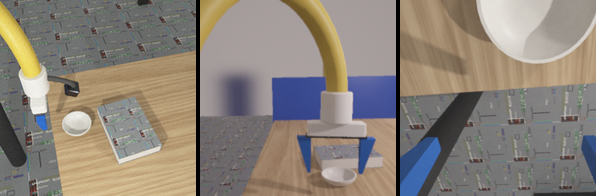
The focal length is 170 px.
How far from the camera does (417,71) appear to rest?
18.7cm

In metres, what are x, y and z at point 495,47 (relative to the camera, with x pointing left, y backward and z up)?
(0.001, -0.162, 0.050)

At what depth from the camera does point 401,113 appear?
1.059 m

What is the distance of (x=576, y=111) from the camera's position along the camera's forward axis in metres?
0.876

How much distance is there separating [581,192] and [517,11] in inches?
56.37

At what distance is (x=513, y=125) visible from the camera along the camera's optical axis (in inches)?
38.73

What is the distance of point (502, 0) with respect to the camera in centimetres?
13.8

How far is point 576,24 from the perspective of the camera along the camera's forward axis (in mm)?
131

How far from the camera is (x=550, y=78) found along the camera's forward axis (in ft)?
0.550

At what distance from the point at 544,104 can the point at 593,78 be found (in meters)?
0.747

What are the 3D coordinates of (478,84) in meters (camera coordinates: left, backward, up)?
(0.020, -0.184, 0.015)

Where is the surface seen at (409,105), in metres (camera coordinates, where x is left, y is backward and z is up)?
(0.498, -1.022, -0.041)

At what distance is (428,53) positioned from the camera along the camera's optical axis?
0.176m

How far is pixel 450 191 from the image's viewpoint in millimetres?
1366
